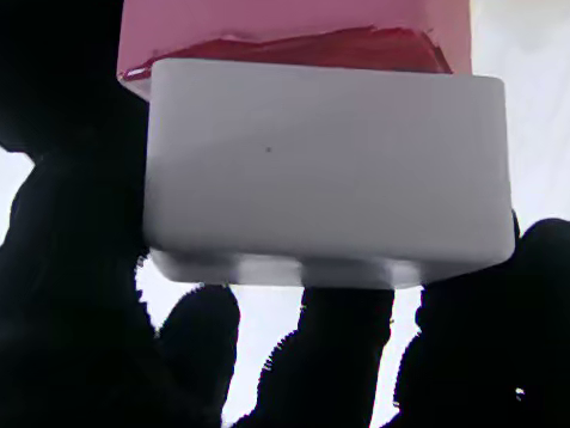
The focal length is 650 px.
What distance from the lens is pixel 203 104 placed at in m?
0.097

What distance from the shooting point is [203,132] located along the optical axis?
0.315 feet

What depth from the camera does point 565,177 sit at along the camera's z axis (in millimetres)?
427

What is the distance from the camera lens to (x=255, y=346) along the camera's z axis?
53.7cm

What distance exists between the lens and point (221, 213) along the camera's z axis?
0.095m

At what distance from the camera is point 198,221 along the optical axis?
9.4 centimetres

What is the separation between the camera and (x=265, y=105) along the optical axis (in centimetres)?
9.7

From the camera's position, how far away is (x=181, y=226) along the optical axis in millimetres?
94

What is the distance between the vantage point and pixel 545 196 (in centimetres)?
43.2
